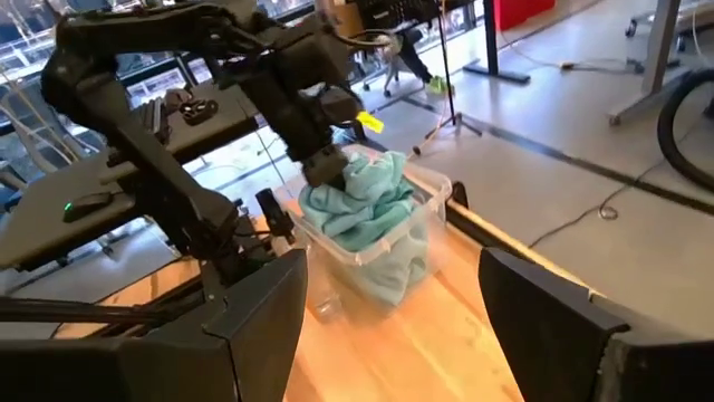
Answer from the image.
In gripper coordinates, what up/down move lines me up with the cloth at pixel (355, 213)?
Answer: Down 13.4cm
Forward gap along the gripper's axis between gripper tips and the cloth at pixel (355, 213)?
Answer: 36.0cm
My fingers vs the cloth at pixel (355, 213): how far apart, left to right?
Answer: Left 2.3cm
